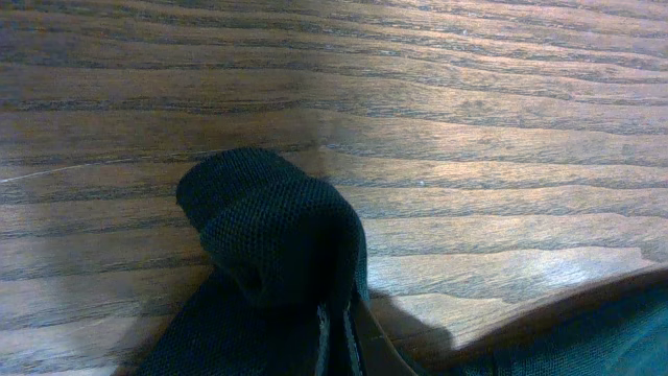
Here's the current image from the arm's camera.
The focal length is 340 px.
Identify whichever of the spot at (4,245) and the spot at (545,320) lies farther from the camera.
The spot at (545,320)
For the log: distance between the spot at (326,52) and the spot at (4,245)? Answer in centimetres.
Around 9.4 centimeters
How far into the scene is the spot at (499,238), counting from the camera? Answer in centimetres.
Around 12.9 centimeters
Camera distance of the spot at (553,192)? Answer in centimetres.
Around 13.4 centimeters
